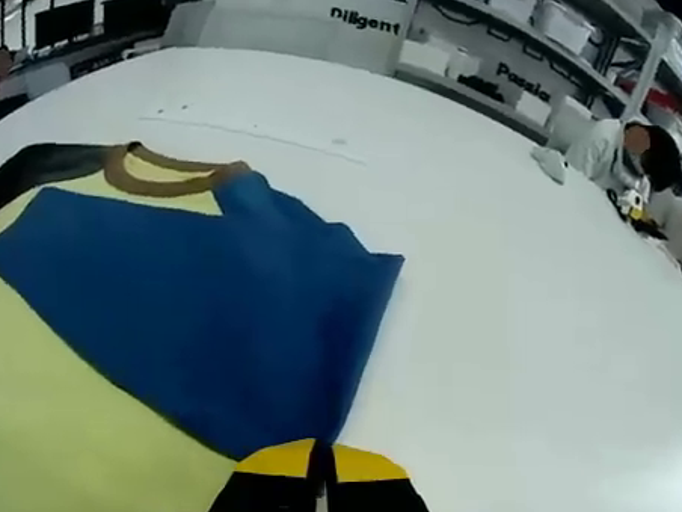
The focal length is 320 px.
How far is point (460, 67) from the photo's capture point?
5.089 feet

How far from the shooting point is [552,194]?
0.445 metres

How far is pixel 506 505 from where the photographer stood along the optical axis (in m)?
0.104

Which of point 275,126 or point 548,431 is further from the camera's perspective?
point 275,126

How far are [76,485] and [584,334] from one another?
0.350 metres

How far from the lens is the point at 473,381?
154 mm

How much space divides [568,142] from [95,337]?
5.199 feet

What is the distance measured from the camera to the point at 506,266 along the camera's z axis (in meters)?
0.241

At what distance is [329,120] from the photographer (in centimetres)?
38.0

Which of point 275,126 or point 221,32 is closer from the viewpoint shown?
point 275,126

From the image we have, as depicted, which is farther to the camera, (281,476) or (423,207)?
(423,207)

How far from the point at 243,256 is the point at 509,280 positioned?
198mm

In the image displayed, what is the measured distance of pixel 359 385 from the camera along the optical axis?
139 millimetres

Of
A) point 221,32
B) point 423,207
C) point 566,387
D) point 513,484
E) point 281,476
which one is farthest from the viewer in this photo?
point 221,32

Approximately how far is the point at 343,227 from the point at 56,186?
0.244m

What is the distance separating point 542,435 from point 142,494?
8.02 inches

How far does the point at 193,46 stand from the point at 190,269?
6.923 ft

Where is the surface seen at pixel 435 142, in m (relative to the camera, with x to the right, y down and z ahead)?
(0.134, -0.162, 0.417)

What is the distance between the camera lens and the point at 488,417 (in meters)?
0.140

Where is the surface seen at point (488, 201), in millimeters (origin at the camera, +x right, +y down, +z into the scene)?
(162, -63, 323)

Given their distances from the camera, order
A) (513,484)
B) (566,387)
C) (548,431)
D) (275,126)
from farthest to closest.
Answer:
(275,126) → (566,387) → (548,431) → (513,484)

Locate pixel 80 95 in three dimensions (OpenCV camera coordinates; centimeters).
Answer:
(-45.8, -32.0, 38.2)

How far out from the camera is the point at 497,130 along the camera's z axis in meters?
0.660
